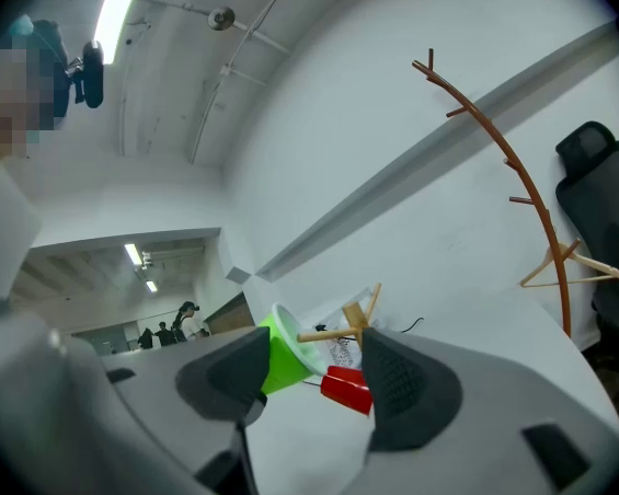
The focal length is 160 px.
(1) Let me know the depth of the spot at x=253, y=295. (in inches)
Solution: 67.6 inches
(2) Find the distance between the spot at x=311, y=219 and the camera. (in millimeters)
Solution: 1081 millimeters
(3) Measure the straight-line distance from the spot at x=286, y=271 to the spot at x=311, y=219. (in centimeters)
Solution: 66.3 centimeters
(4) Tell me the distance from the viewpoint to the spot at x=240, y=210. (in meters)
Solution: 1.807 meters
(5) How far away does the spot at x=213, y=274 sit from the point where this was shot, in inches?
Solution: 122.0 inches
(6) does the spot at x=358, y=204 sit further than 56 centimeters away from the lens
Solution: Yes
